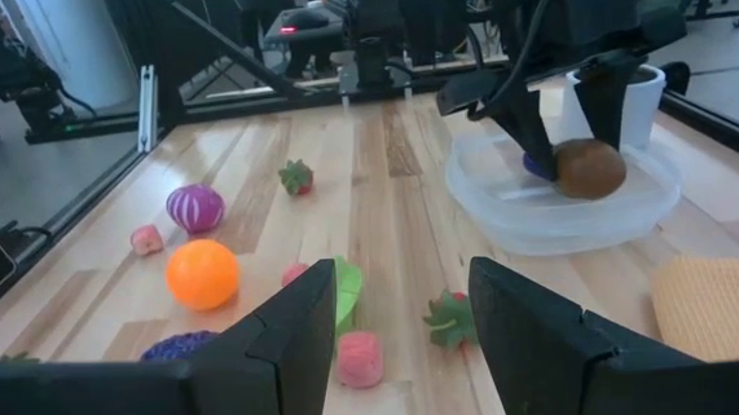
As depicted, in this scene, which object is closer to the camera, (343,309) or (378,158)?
(343,309)

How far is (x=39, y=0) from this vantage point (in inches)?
129.29

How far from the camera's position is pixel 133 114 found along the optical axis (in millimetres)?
749

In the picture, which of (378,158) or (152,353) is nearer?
(152,353)

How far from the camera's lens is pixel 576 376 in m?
0.062

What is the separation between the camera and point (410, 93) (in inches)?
27.74

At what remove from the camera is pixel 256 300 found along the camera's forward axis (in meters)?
0.331

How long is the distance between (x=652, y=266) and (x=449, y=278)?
14.8cm

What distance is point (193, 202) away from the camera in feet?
1.318

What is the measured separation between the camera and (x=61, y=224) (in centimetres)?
47.5

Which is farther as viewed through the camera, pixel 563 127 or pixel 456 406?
pixel 563 127

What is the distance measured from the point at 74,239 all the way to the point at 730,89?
356.0 cm

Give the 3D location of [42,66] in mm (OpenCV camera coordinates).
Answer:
(-582, -251, 729)

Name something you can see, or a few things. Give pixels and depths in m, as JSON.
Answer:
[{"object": "kiwi", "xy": [588, 168], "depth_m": 0.315}]

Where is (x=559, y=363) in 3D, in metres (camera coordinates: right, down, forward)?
(0.030, 0.025, 0.066)

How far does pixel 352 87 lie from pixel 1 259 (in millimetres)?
524

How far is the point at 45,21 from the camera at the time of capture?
3.352 m

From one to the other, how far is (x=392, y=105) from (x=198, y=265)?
0.459 m
